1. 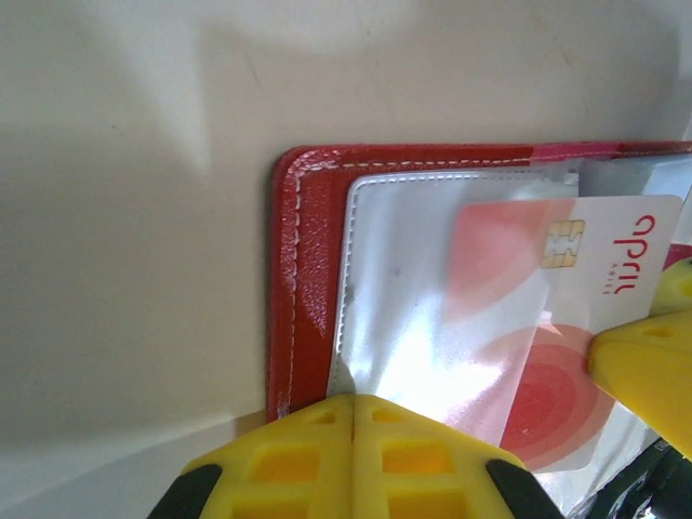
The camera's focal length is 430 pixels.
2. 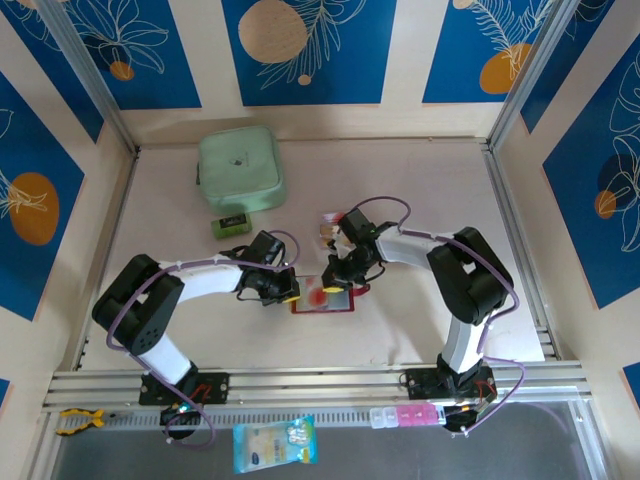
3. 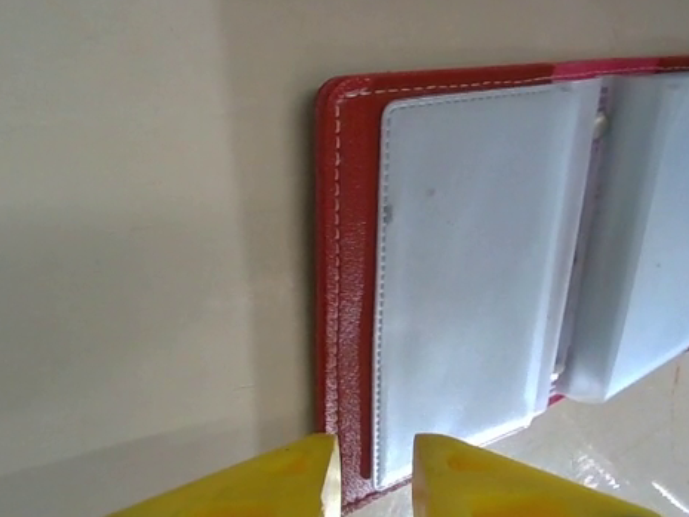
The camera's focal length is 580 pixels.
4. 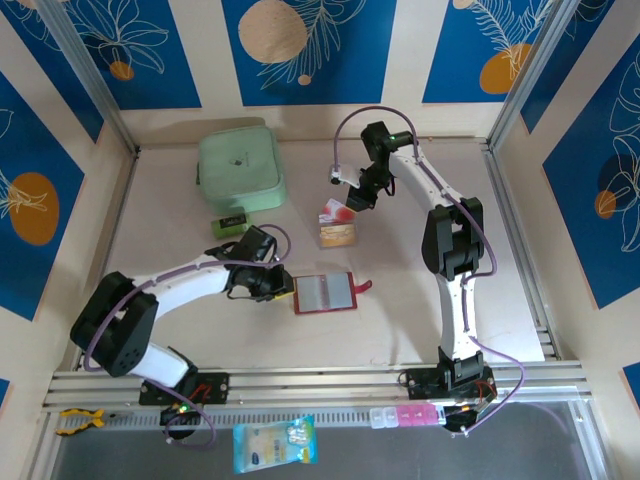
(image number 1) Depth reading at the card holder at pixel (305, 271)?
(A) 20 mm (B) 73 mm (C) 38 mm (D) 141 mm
(B)
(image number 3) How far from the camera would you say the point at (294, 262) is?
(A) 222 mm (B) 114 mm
(B)
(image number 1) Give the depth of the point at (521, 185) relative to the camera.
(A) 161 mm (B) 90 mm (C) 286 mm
(B)
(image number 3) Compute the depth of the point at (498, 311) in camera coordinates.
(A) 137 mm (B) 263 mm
(A)
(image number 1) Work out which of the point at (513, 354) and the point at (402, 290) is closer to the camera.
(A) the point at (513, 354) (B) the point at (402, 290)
(B)
